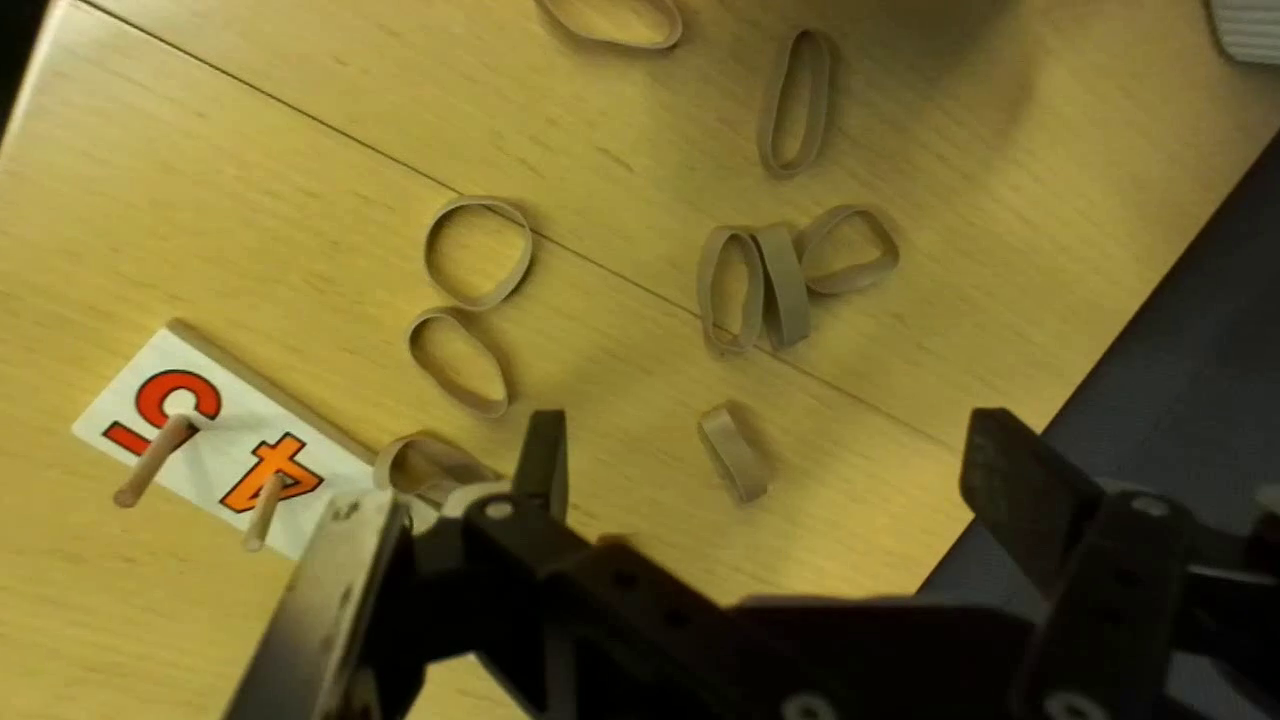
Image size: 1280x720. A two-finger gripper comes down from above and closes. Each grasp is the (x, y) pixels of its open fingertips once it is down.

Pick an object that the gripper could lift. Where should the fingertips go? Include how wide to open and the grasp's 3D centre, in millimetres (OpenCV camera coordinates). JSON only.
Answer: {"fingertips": [[696, 471], [763, 429]], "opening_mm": 37, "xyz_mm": [42, 42, 341]}

